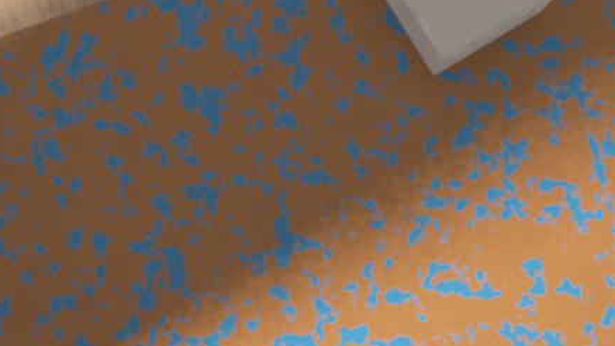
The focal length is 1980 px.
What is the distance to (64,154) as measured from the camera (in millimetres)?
516

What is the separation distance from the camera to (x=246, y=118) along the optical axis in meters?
0.521

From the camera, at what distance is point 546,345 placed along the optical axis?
51.9cm

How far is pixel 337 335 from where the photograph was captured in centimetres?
51.6

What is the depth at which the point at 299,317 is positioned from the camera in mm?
516

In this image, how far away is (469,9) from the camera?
0.505 metres
